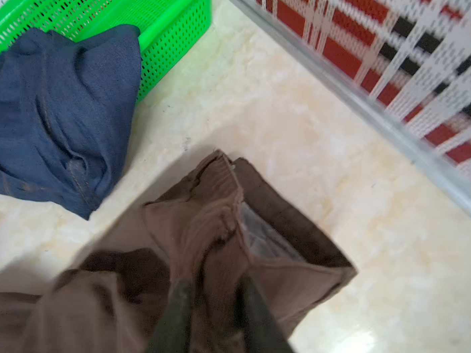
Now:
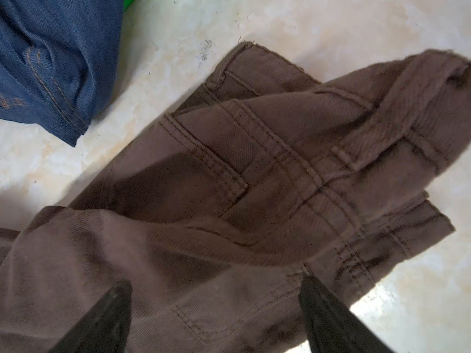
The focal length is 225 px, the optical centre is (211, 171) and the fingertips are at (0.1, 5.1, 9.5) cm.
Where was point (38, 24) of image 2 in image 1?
[78, 145]
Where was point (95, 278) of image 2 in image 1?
[106, 323]
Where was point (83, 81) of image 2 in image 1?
[103, 176]
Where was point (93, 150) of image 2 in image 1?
[100, 220]
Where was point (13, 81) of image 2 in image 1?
[54, 179]
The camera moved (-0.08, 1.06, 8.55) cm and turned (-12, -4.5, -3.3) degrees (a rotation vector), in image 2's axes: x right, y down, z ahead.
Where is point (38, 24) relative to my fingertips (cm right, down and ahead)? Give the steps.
Same point in image 1: (78, 145)
Lens distortion: small, but non-square pixels can throw off triangulation
Depth by eye ~ 15.6 cm
Right of the camera ~ -12.0 cm
Down from the camera ~ -9.5 cm
From the fingertips = (right, down, depth) - fingertips = (-12.0, -9.5, 15.6) - (0.1, 5.1, 9.5) = (-12.1, -14.6, 6.1) cm
Between the fingers? no
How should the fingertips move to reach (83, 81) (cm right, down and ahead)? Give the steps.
Same point in image 1: (103, 176)
Lens distortion: small, but non-square pixels can throw off triangulation
Depth by eye ~ 18.5 cm
Right of the camera ~ -10.6 cm
Down from the camera ~ -6.9 cm
From the fingertips = (right, down, depth) - fingertips = (-10.6, -6.9, 18.5) - (0.1, 5.1, 9.5) = (-10.7, -12.0, 9.0) cm
Between the fingers? no
